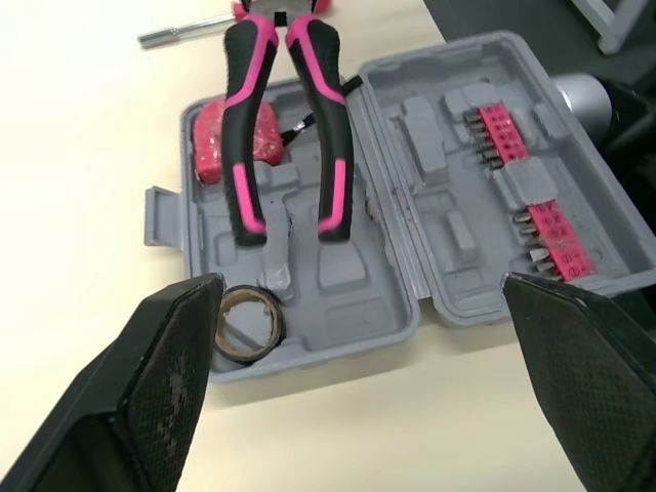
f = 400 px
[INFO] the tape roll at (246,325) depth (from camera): 0.22 m
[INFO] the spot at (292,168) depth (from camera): 0.26 m
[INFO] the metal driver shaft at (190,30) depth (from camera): 0.37 m
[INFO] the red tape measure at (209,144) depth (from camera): 0.26 m
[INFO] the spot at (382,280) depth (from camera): 0.23 m
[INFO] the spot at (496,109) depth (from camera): 0.26 m
